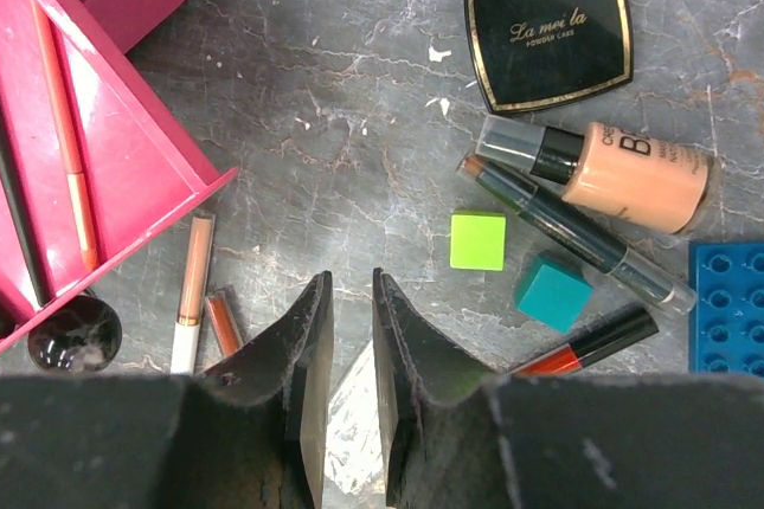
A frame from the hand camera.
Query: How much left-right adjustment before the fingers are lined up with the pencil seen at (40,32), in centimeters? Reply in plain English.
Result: The lateral offset of the pencil seen at (40,32) from the gripper fingertips is 10.2 cm to the left.
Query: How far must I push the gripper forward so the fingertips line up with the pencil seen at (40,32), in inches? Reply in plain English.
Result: The forward offset of the pencil seen at (40,32) from the gripper's fingertips along the approach axis is 2.8 in.
